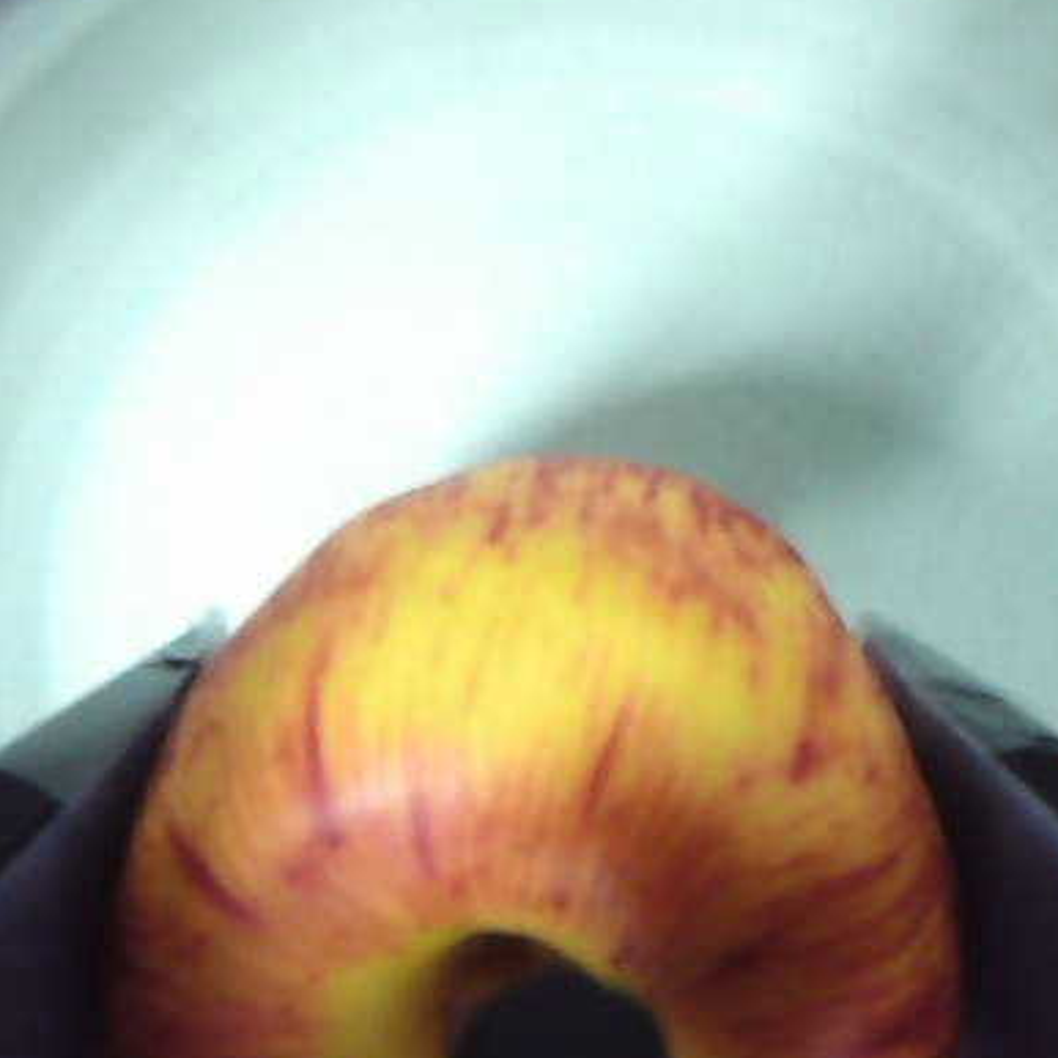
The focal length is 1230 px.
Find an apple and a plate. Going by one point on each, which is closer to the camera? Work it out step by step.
Apple: at (555, 714), depth ≈ 8.1 cm
Plate: at (730, 138), depth ≈ 15.2 cm
Compare the depths: 8.1 < 15.2
Closer to the camera: apple
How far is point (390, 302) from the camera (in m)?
0.16
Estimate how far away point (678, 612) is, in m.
0.09
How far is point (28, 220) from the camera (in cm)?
16.0
